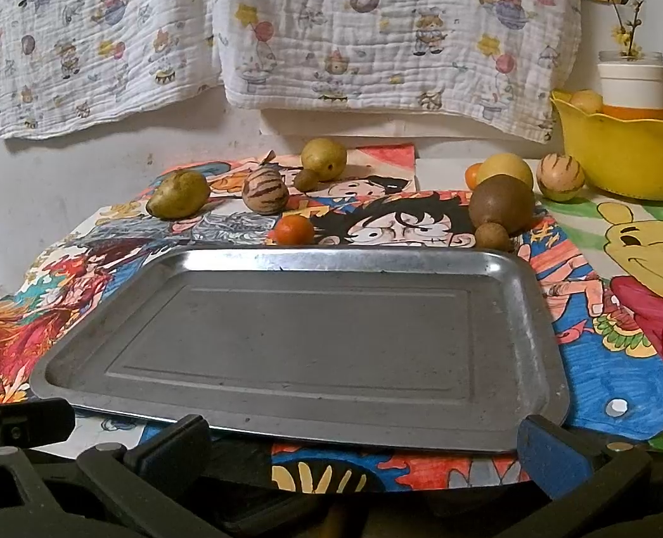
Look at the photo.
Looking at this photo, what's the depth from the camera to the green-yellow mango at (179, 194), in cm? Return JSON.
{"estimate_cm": 50.2}
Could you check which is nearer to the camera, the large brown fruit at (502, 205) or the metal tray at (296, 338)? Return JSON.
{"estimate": "metal tray"}
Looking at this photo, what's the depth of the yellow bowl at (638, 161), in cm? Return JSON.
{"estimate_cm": 40.4}
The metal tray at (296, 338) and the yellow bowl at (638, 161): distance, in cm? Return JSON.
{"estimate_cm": 38.6}
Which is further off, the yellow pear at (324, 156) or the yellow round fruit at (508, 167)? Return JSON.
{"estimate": "yellow pear"}
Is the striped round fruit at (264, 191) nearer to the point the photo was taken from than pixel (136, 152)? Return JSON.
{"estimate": true}
